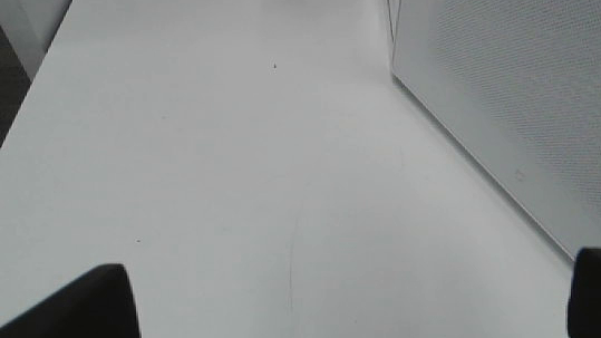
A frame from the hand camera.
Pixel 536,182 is 52 millimeters above the table.
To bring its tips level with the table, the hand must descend 247 millimeters.
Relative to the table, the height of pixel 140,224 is 0 millimeters.
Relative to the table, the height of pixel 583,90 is 144 millimeters.
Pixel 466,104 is 59 millimeters above the table.
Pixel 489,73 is 101 millimeters above the table.
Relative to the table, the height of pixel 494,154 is 39 millimeters.
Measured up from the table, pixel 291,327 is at 0 millimeters.
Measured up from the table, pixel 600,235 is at 61 millimeters.
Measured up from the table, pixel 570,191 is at 72 millimeters.
